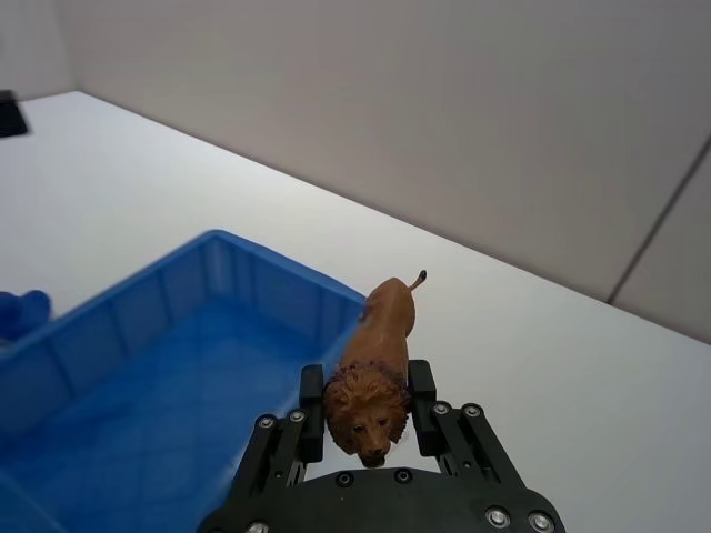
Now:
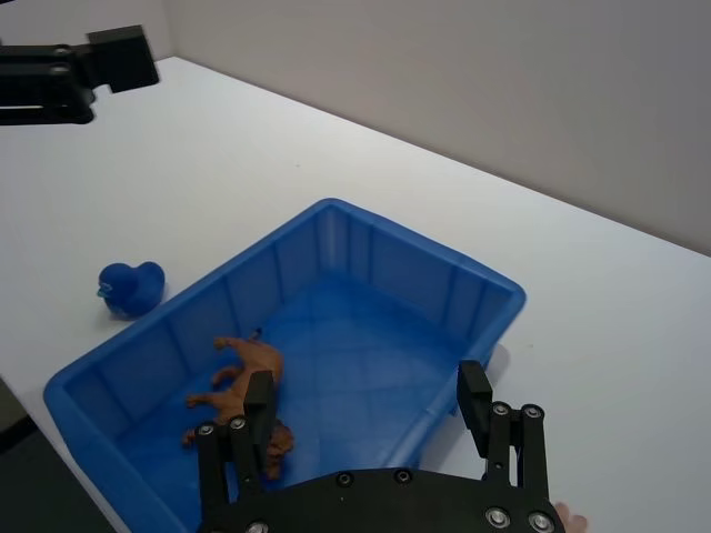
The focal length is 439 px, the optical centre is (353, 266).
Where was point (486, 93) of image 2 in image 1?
[364, 139]
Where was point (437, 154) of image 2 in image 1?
[327, 191]
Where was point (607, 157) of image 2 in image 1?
[462, 195]
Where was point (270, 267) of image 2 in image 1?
[156, 291]
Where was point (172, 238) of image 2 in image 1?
[63, 268]
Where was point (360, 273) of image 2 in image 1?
[245, 297]
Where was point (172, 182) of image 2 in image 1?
[66, 215]
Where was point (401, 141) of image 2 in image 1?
[295, 178]
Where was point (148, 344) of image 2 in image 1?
[27, 364]
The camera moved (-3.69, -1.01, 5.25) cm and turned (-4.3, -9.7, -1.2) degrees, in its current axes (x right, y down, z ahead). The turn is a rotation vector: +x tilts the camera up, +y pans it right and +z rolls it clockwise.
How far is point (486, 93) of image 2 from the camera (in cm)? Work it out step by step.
Same point in image 1: (364, 139)
Lens distortion: small
Without the rotation = (364, 139) rotated by (4.3, 9.7, 1.2) degrees = (444, 101)
Shift in x = 444 - 486 = -42 px
Pixels from centre = 444 - 353 = 91 px
Depth = (focal length × move right - pixels from centre × move ahead) / shift = (439 × (-3.69) - 91 × 5.25) / (-42) = (-1619.91 - 477.75) / (-42) = -2097.66 / (-42) = 49.9 cm
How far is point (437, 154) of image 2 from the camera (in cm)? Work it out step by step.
Same point in image 1: (327, 191)
Lens distortion: small
Without the rotation = (327, 191) rotated by (4.3, 9.7, 1.2) degrees = (404, 156)
Shift in x = 404 - 437 = -33 px
Pixels from centre = 404 - 353 = 51 px
Depth = (focal length × move right - pixels from centre × move ahead) / shift = (439 × (-3.69) - 51 × 5.25) / (-33) = (-1619.91 - 267.75) / (-33) = -1887.66 / (-33) = 57.2 cm
